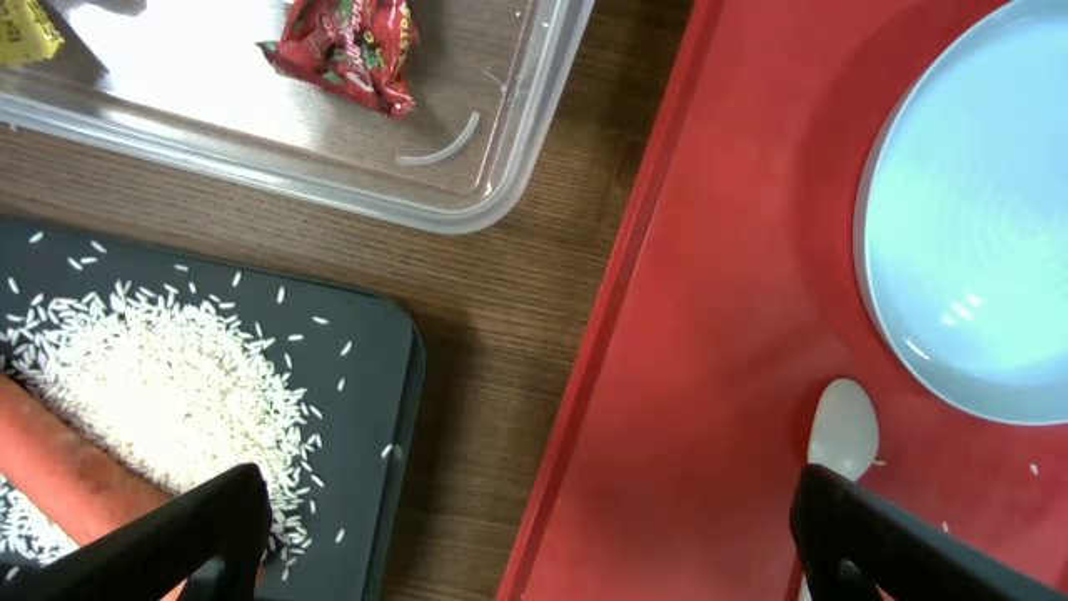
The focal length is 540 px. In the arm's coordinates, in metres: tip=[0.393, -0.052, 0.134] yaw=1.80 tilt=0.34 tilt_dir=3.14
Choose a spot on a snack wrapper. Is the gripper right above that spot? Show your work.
Snack wrapper: at (30, 40)
Going straight down, the gripper lands at: (506, 337)
Error right in the image ~ -0.170 m
Error up in the image ~ 0.112 m
Image right, in the arm's axes = (cos(yaw), sin(yaw)) = (cos(1.80), sin(1.80)) = (-0.227, 0.974)
Image up, in the arm's axes = (-sin(yaw), cos(yaw)) = (-0.974, -0.227)
Move = error right * image right + error up * image up = -0.170 * (-0.227, 0.974) + 0.112 * (-0.974, -0.227) = (-0.070, -0.191) m
Goal = tip + move = (0.393, -0.052) + (-0.070, -0.191) = (0.323, -0.243) m
Length of the move = sqrt((-0.070)**2 + (-0.191)**2) = 0.203 m
Lined up (within 0.02 m)? 0.203 >= 0.02, so no
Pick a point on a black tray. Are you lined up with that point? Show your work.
Black tray: at (369, 411)
Going straight down, the gripper lands at: (506, 337)
Error right in the image ~ -0.059 m
Error up in the image ~ -0.032 m
Image right, in the arm's axes = (cos(yaw), sin(yaw)) = (cos(1.80), sin(1.80)) = (-0.227, 0.974)
Image up, in the arm's axes = (-sin(yaw), cos(yaw)) = (-0.974, -0.227)
Move = error right * image right + error up * image up = -0.059 * (-0.227, 0.974) + (-0.032) * (-0.974, -0.227) = (0.045, -0.050) m
Goal = tip + move = (0.393, -0.052) + (0.045, -0.050) = (0.438, -0.102) m
Length of the move = sqrt(0.045**2 + (-0.050)**2) = 0.067 m
Lined up (within 0.02 m)? 0.067 >= 0.02, so no
